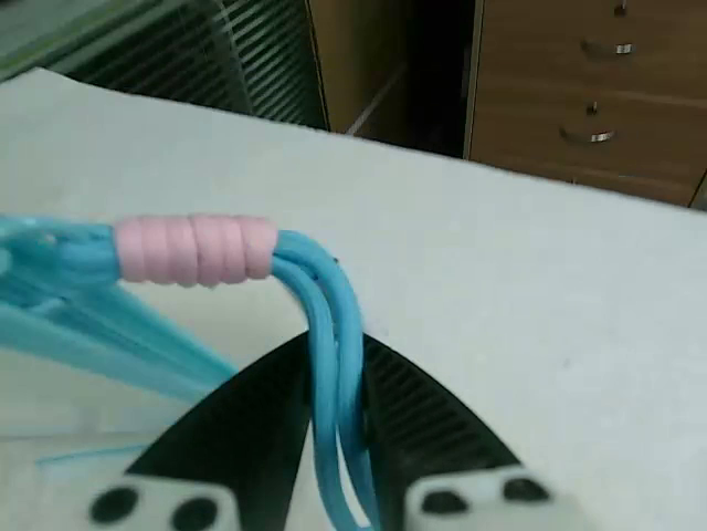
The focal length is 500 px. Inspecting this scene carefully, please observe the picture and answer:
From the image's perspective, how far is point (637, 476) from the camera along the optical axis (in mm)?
242

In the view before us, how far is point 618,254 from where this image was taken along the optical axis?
1.145 feet

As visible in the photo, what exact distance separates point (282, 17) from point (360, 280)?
0.86m

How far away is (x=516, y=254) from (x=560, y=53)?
93.1 cm

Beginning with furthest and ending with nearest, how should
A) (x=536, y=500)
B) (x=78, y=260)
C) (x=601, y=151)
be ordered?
(x=601, y=151)
(x=78, y=260)
(x=536, y=500)

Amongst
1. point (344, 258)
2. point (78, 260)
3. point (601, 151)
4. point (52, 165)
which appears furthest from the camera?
point (601, 151)

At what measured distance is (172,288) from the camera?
345mm

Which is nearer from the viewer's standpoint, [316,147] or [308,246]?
[308,246]

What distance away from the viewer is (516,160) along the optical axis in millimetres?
1311

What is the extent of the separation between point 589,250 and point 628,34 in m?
0.89

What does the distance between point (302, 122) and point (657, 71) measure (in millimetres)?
772

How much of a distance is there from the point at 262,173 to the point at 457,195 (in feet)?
0.56

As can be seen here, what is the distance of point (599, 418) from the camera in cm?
26.4

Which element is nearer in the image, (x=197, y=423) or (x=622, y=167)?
(x=197, y=423)

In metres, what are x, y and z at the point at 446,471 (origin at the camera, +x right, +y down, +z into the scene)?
(0.014, 0.034, 0.083)

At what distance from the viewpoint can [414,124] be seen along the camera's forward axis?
1.71 meters

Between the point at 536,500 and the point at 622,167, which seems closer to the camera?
the point at 536,500

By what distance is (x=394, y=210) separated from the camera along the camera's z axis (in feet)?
1.30

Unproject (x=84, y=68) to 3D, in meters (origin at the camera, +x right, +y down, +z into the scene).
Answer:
(-0.389, -0.275, 0.694)

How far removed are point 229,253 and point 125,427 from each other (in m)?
0.21

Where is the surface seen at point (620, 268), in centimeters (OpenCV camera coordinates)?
(17.4, 0.2, 34.0)

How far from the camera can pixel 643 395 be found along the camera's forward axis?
10.72 inches

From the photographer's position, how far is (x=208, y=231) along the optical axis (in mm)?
117
